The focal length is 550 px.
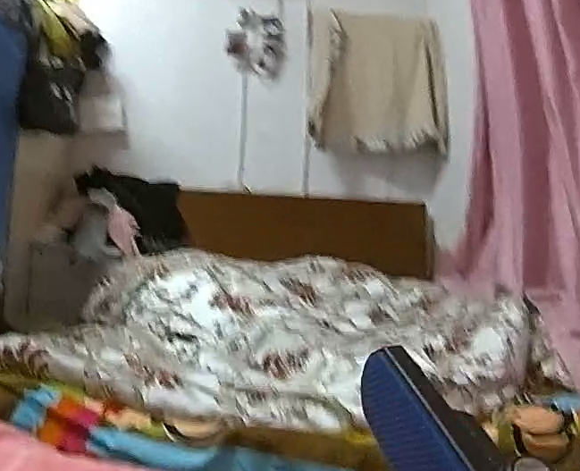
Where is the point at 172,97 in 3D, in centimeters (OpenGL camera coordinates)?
(-61.6, 74.4, -285.1)

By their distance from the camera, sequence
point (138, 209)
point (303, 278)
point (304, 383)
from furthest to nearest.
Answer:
point (138, 209), point (303, 278), point (304, 383)

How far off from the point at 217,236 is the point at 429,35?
1597 mm

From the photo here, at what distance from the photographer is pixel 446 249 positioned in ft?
8.92

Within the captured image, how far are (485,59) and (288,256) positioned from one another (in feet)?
4.40

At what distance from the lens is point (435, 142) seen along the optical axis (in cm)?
283.1

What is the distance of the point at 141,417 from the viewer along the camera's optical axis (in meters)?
0.84

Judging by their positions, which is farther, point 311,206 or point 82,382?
point 311,206

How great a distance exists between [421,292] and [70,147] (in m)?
1.95

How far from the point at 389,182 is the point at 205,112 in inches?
41.56

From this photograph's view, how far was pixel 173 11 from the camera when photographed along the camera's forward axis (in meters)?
2.86

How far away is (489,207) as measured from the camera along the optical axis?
2053 mm

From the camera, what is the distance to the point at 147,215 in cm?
258.7

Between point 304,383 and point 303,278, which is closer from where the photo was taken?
point 304,383

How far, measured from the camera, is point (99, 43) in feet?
8.97

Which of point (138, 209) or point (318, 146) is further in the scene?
point (318, 146)

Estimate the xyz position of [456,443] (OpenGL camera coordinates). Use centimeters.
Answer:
(3.0, -3.4, -8.6)

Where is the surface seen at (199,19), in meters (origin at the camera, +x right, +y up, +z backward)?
(-0.460, 1.202, -2.872)

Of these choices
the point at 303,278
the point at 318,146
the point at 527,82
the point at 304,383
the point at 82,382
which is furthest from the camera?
the point at 318,146

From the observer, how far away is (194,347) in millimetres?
1227

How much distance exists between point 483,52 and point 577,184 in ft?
2.75

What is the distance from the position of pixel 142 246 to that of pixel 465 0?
6.455 feet

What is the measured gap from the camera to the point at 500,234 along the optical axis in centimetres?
181.2
